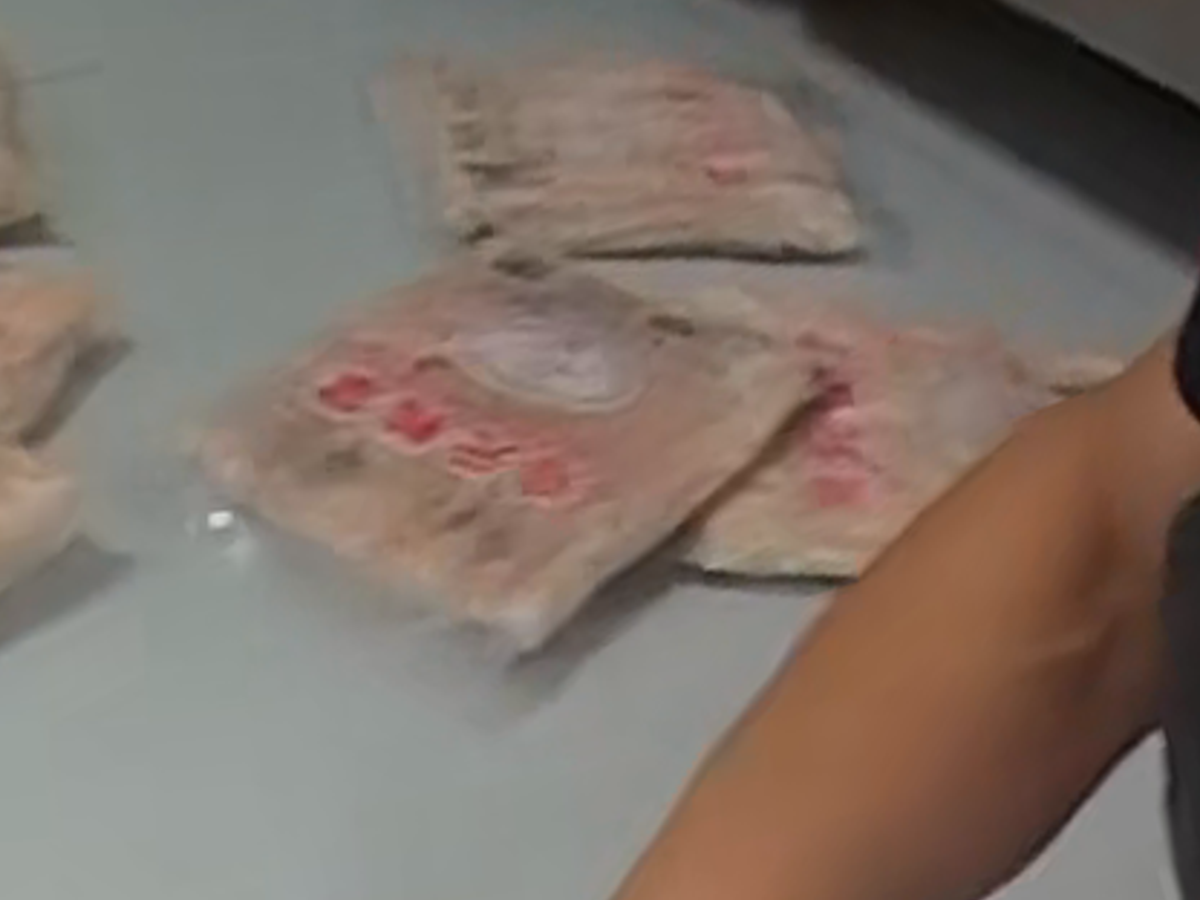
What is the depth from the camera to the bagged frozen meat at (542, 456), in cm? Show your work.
Opposite edges: (201, 445), (812, 373)
Physical size parallel to the image plane ≈ 28.5 cm
Size in pixels = √((812 − 201)² + (445 − 373)²) = 615 px
Focal length ≈ 2040 px
Distance = focal length × physical size / size in pixels = 2040 × 28.5 / 615 = 94.5 cm
